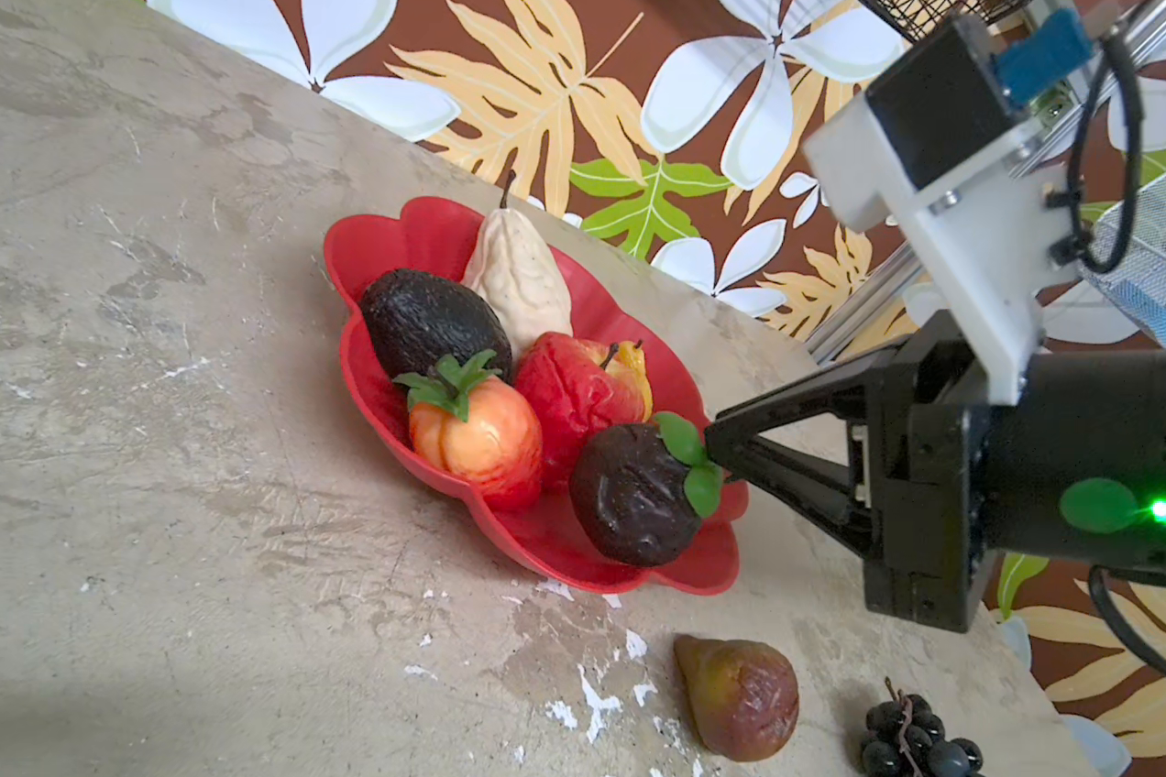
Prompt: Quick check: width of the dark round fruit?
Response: To fit around the dark round fruit, the fingers should spread 0.048m.

